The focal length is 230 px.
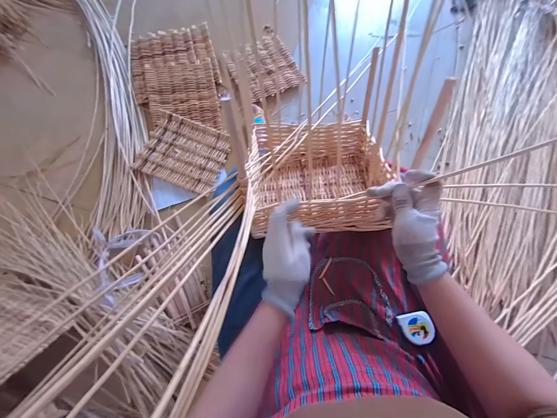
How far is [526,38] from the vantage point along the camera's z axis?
1.018 m

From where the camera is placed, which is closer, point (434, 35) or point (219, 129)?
point (219, 129)

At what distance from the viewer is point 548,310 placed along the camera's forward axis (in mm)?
791

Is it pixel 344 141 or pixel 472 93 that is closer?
pixel 344 141

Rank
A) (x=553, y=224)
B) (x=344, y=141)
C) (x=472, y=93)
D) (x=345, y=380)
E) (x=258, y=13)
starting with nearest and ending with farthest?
(x=345, y=380), (x=344, y=141), (x=553, y=224), (x=472, y=93), (x=258, y=13)

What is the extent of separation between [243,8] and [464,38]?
100.5cm

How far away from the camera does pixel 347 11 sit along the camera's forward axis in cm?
111.6

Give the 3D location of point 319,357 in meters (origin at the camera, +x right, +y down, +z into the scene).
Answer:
(0.064, 0.231, 0.366)

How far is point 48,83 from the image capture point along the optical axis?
0.951 metres

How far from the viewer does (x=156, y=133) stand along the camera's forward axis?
886mm

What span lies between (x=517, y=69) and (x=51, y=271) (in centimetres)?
187.6

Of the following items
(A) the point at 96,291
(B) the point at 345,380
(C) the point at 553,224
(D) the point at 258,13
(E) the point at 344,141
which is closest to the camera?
(B) the point at 345,380

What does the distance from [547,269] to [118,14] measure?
1944mm

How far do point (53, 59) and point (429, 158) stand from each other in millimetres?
1583

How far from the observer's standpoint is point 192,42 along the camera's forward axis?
974 mm

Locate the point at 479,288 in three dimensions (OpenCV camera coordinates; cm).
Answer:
(68.1, 26.8, 79.4)

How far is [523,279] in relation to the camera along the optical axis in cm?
81.0

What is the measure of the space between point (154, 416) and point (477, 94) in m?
1.336

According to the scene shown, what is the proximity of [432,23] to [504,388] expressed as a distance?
54.35 inches

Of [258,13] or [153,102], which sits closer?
[153,102]

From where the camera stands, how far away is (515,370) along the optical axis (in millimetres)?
292

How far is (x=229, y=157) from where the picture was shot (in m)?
0.900

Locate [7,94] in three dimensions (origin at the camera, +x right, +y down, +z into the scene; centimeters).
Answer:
(-103.1, -43.5, 89.3)
